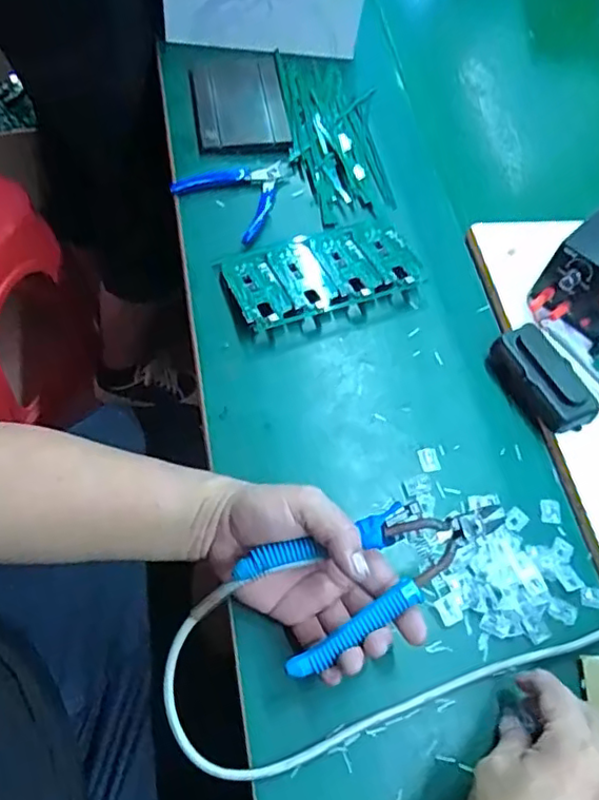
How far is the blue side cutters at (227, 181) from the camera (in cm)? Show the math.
Endpoints: (171, 190), (278, 190)
True span ~ 11.5 cm
Span in pixels = 278 - 171 = 107 px
Focal length ~ 630 px
Depth = focal length * true span / span in pixels = 630 * 11.5 / 107 = 67.7 cm
